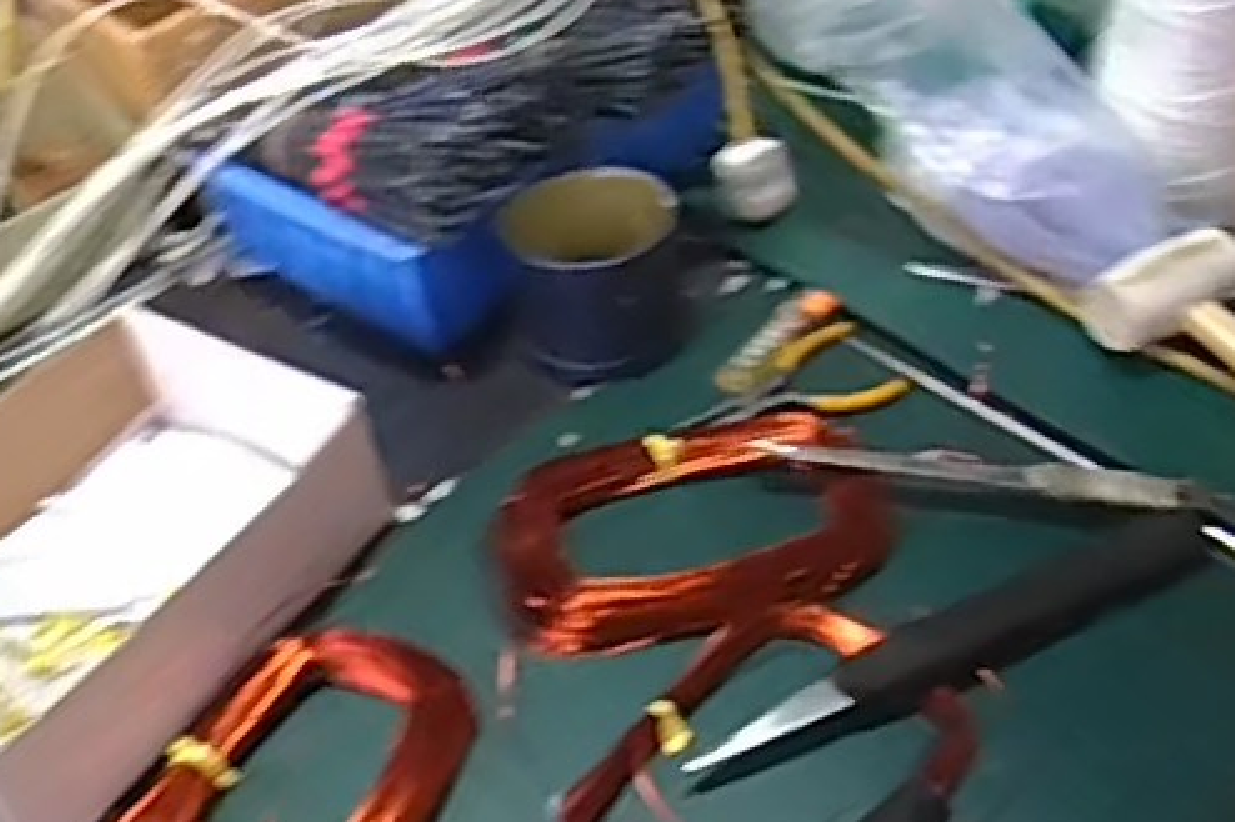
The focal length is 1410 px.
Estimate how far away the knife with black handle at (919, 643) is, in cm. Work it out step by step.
Endpoints: (684, 771), (1201, 532)
Real size ≈ 25.4 cm
Size in the image = √((1201 - 684)² + (771 - 532)²) = 570 px
Depth = focal length × real size / size in the image = 1410 × 25.4 / 570 = 62.8 cm
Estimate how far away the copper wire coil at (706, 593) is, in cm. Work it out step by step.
Endpoints: (495, 575), (889, 492)
Real size ≈ 19.4 cm
Size in the image = √((889 - 495)² + (575 - 492)²) = 403 px
Depth = focal length × real size / size in the image = 1410 × 19.4 / 403 = 67.9 cm
